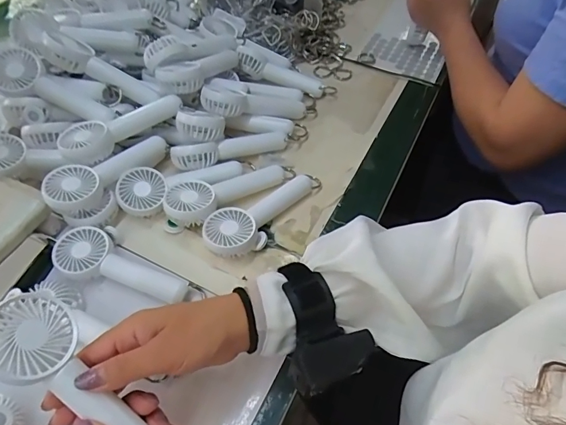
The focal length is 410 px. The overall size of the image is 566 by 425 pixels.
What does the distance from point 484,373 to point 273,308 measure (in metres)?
0.151

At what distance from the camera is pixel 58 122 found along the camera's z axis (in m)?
0.495

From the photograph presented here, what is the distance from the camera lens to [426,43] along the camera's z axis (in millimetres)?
695

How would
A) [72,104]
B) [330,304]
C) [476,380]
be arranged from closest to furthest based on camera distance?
[476,380] → [330,304] → [72,104]

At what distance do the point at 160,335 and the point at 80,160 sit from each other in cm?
26.4

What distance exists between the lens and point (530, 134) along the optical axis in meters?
0.473

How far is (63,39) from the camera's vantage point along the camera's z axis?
49.7 cm

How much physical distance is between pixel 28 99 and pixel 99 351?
34.2 centimetres

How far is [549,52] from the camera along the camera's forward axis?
44.9 centimetres

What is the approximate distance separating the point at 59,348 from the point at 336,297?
0.203 m

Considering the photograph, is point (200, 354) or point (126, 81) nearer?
point (200, 354)

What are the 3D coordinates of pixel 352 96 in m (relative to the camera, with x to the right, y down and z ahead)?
(0.106, -0.176, 0.627)

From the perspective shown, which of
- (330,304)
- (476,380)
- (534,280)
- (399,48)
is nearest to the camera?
(476,380)

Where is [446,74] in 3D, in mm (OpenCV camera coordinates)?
(256, -215, 645)

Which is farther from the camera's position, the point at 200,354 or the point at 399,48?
the point at 399,48

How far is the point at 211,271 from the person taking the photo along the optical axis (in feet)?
1.474

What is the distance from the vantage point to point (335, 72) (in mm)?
662

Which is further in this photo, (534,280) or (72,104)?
(72,104)

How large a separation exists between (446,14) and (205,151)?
0.416 meters

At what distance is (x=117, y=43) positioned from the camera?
0.537 metres

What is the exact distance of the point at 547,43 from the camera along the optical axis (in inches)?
17.95

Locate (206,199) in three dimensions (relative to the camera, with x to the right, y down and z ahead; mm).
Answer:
(-85, -14, 463)

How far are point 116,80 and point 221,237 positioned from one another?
24.8 cm
